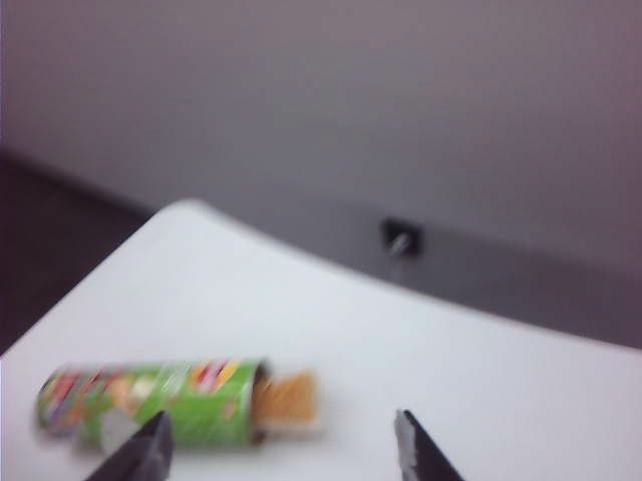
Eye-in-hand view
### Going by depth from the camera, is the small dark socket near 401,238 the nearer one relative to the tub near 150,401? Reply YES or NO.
NO

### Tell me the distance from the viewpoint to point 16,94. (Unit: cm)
157.4

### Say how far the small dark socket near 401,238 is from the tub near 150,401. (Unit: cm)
71.1

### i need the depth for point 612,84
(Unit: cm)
54.5

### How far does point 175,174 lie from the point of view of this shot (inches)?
54.3

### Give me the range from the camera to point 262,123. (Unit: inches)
38.5

